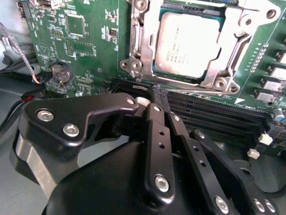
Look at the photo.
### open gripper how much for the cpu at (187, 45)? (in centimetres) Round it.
I'd say 4 cm.

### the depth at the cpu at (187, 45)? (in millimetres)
About 125 mm from the camera.

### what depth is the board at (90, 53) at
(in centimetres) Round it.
It's roughly 16 cm from the lens.

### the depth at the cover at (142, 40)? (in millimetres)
Close to 135 mm.

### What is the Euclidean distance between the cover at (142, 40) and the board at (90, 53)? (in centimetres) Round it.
It's about 5 cm.

